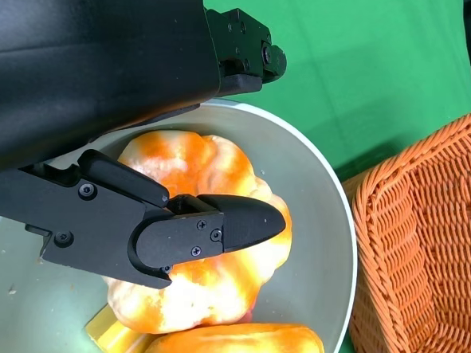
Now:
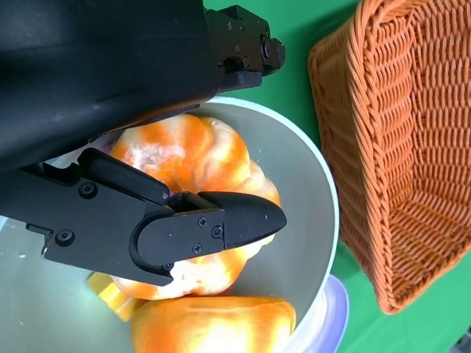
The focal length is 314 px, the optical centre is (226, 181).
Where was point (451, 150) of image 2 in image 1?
[468, 283]
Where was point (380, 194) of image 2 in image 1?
[402, 350]
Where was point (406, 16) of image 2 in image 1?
[399, 165]
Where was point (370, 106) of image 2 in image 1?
[379, 269]
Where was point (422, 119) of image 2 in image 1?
[432, 252]
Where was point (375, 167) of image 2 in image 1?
[393, 324]
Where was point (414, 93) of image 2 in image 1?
[419, 228]
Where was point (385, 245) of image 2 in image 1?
out of view
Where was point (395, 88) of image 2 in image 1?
[401, 227]
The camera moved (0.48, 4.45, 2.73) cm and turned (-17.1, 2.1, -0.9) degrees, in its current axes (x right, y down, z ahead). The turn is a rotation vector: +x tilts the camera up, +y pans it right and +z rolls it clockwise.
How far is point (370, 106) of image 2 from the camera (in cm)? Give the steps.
Match in image 1: (379, 269)
Lens distortion: small
Corrected for the turn = (379, 269) rotated by (17.1, -2.1, 0.9) degrees = (359, 175)
Parallax in y = 175 - 106 = 69 px
Pixels from centre = 175 - 181 = -6 px
Depth = (focal length · move down - pixels from centre · move ahead) / parallax = (314 · 4.45 - (-6) · 2.73) / 69 = (1397.3 - (-16.38)) / 69 = 1413.68 / 69 = 20.5 cm
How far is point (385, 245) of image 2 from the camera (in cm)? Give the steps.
Match in image 1: out of view, so can't triangulate
Depth by eye ≈ 25.5 cm
